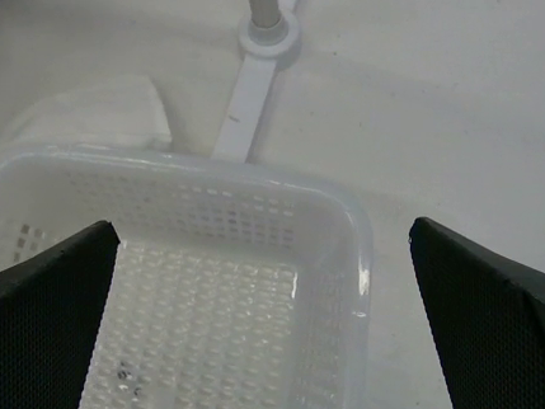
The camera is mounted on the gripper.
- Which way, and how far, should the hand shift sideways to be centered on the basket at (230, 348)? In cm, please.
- 2.7cm left
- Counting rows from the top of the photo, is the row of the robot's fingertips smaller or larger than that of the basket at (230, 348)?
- smaller
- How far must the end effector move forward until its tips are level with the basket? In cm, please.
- 5.1cm
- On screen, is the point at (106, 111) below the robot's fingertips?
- no
